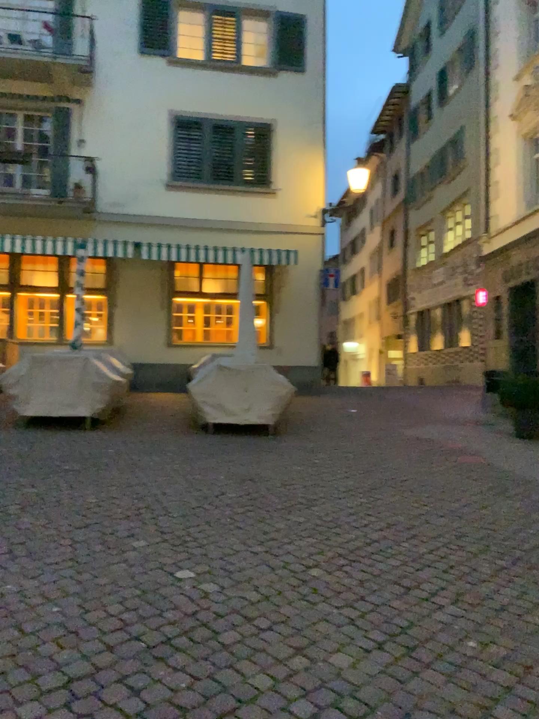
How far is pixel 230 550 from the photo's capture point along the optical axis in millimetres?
3684

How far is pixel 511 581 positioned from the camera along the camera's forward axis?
11.1 feet

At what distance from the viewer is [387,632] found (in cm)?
278

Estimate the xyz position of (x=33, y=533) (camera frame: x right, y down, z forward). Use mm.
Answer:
(-1481, 1148, 3766)

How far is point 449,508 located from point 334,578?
1728 mm

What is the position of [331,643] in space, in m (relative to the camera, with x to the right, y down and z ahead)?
(0.28, 1.30, 2.66)

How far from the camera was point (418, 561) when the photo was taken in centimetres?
363

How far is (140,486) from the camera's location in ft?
16.0

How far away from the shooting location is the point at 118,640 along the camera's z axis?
260 cm

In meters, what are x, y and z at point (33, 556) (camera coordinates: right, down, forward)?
(-1.35, 1.18, 3.43)

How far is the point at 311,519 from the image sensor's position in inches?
171

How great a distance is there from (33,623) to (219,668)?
903 millimetres

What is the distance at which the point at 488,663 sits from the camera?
2.56 meters

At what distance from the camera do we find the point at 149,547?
364 cm
